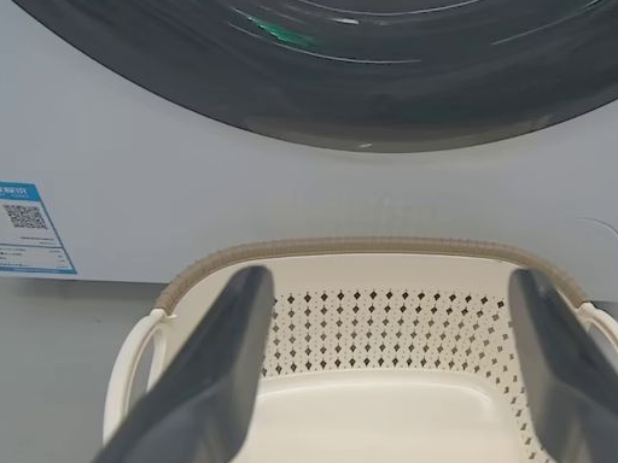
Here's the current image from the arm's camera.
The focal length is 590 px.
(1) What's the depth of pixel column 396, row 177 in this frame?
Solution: 407 mm.
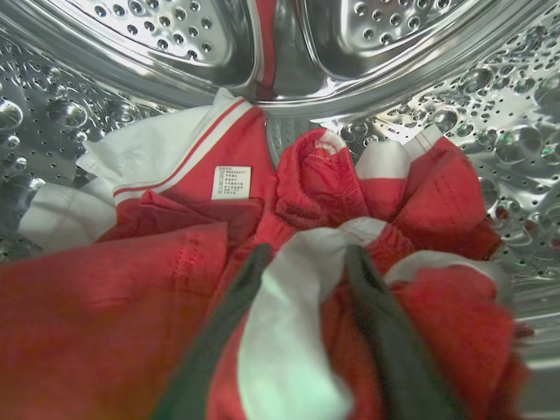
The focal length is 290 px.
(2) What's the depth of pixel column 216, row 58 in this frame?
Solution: 256 mm.
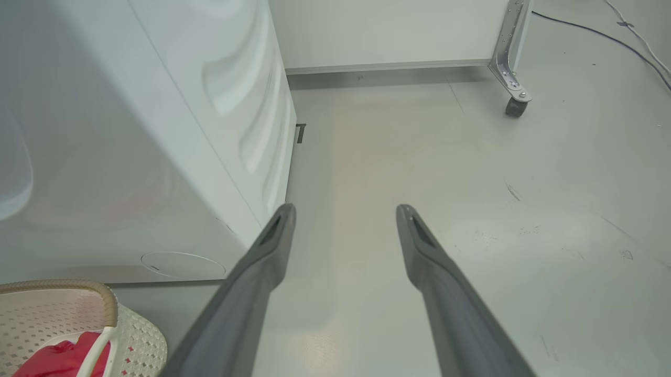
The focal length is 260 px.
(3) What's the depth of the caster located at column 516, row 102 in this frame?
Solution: 612 mm.
